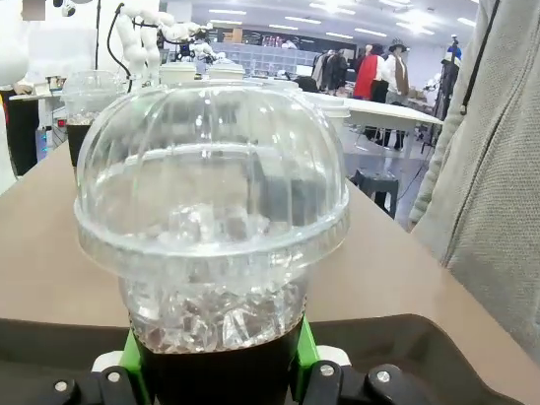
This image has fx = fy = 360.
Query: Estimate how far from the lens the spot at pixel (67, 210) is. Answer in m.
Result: It's about 0.421 metres away.
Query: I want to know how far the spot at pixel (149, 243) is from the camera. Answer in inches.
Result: 3.1 inches or so.
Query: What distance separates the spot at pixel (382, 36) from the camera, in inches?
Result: The spot at pixel (382, 36) sits about 233.5 inches away.
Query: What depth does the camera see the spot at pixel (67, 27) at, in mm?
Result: 2015 millimetres, roughly.
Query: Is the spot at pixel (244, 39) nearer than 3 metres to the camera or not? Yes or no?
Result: No
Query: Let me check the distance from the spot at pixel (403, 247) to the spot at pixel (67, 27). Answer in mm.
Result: About 2596 millimetres.
